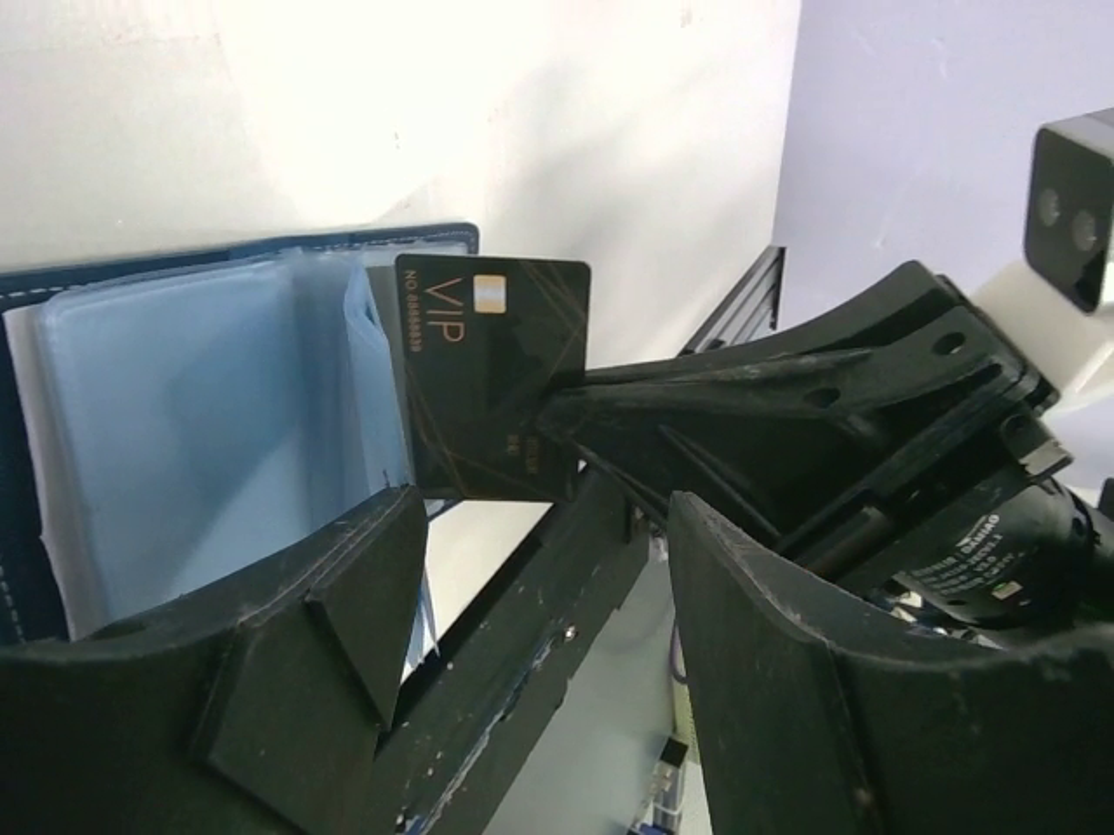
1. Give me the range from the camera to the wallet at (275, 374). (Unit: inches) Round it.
Estimated at 7 inches.
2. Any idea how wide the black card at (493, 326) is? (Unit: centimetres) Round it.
I'd put it at 5 centimetres.
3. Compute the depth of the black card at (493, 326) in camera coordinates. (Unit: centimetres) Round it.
19 centimetres.
